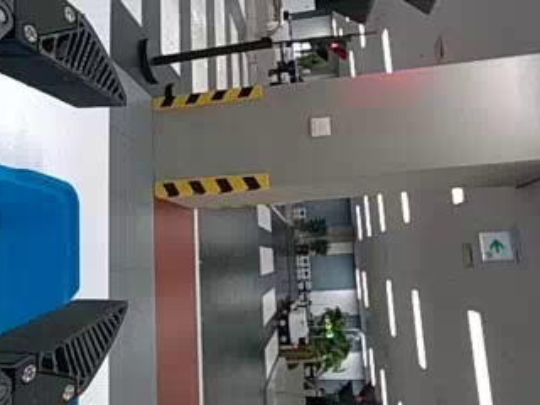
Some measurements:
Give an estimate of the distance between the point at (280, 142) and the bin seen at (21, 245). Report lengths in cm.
211.9
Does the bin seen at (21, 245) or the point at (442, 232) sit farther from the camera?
point at (442, 232)
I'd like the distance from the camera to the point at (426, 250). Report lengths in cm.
552.5
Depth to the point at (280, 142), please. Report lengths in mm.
2425
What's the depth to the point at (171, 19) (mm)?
3105
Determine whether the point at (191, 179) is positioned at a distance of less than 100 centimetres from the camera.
nope
